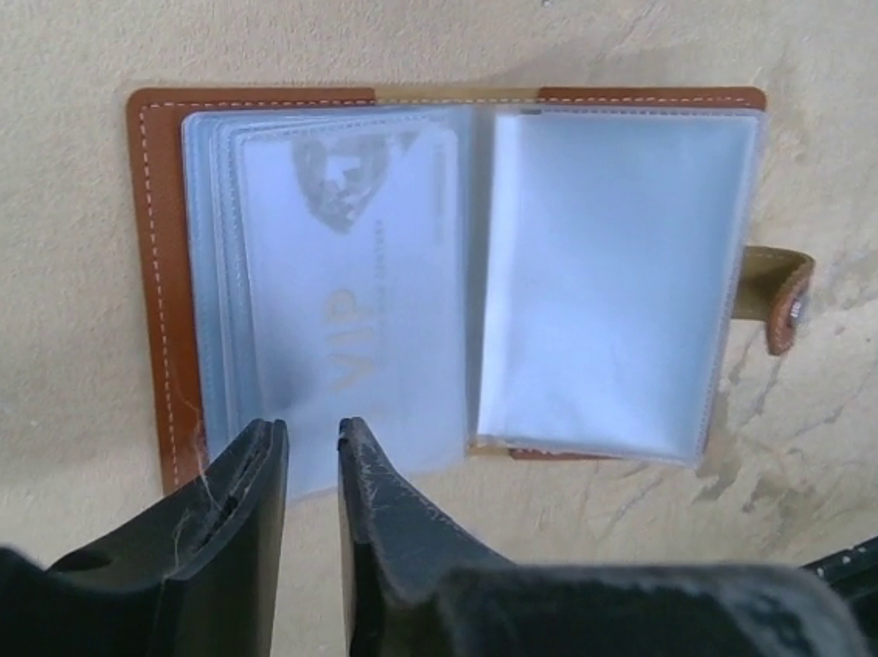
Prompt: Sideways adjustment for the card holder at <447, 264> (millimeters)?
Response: right by 34

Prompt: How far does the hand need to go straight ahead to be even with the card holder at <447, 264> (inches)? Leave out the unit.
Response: 1.7

